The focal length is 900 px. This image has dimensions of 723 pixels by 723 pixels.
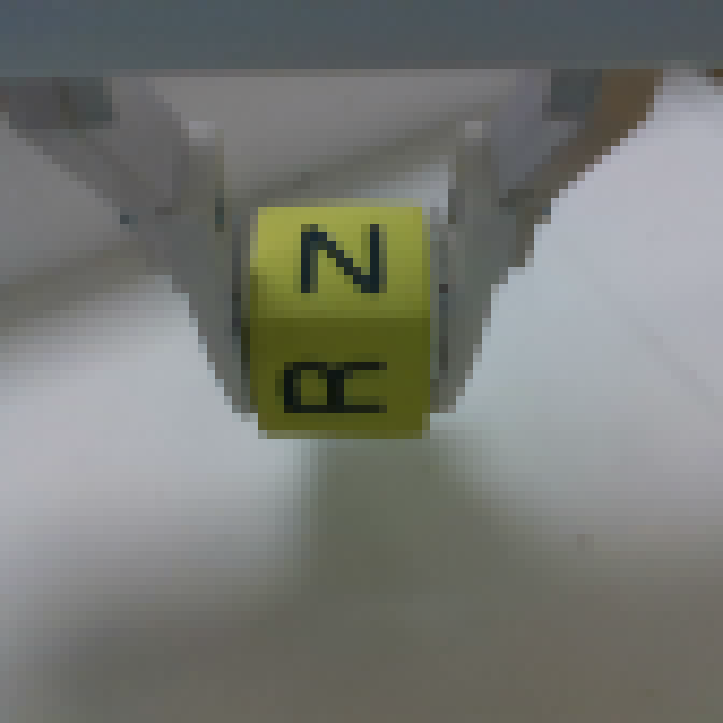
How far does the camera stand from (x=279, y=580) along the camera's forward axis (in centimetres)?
20.8

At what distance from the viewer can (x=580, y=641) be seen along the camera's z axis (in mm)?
193

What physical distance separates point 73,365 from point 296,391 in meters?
0.096

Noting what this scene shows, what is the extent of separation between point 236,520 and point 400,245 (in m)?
0.082

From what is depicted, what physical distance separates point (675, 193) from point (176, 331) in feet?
0.506

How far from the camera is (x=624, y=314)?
24.8 centimetres

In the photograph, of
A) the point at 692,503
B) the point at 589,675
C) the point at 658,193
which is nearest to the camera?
the point at 589,675

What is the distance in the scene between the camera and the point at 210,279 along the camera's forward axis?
0.154m

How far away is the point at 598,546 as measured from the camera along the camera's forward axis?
0.206 metres

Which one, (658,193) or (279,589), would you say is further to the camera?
(658,193)

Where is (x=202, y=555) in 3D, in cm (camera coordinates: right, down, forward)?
(-4.0, 4.6, 21.5)

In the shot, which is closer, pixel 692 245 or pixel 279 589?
pixel 279 589

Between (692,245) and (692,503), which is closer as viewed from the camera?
(692,503)

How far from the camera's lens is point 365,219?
18.8 centimetres

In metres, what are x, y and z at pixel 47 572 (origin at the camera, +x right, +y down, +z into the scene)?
(-0.076, 0.050, 0.216)

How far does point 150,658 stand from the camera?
0.657 feet

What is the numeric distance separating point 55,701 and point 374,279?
114mm

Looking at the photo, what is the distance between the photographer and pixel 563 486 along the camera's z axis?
21.7cm

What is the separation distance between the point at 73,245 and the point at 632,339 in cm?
16.5

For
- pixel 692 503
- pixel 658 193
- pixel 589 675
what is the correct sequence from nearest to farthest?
pixel 589 675 < pixel 692 503 < pixel 658 193

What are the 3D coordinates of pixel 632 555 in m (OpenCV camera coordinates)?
(0.059, 0.043, 0.204)

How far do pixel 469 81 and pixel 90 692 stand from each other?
215mm

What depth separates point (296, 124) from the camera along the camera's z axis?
0.282 meters
